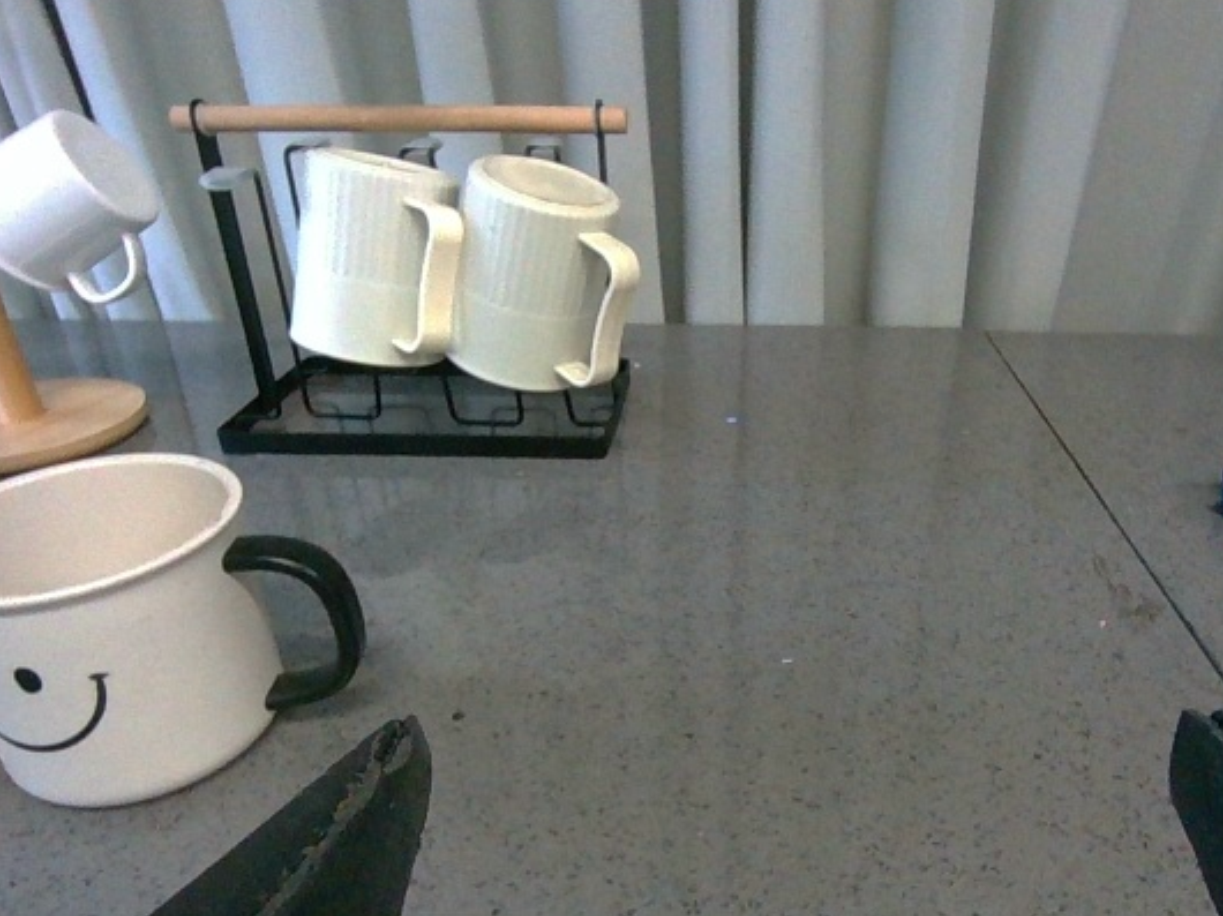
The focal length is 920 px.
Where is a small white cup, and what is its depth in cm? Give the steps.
Location: (381, 224)
Edges: (366, 362), (387, 158)
Size in the image = sqrt((387 - 366)^2 + (362 - 158)^2) = 205 px
Physical size: about 10.3 cm
Distance from the camera = focal length * physical size / size in the image = 920 * 10.3 / 205 = 46.2 cm
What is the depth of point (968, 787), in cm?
30.7
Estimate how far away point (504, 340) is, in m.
0.470
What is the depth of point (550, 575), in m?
0.422
